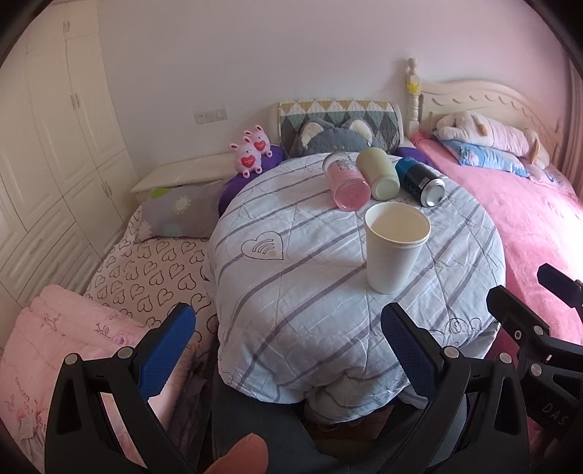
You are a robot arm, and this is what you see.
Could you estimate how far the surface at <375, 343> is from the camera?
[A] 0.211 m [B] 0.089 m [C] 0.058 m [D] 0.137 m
A
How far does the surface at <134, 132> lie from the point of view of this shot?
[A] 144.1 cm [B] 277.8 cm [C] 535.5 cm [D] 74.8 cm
A
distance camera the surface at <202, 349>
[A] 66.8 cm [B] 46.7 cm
A
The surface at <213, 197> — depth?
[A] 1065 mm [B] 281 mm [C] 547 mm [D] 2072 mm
A
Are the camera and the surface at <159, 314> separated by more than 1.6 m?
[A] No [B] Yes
A
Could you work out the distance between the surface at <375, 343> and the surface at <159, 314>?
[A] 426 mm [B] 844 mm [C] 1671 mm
B
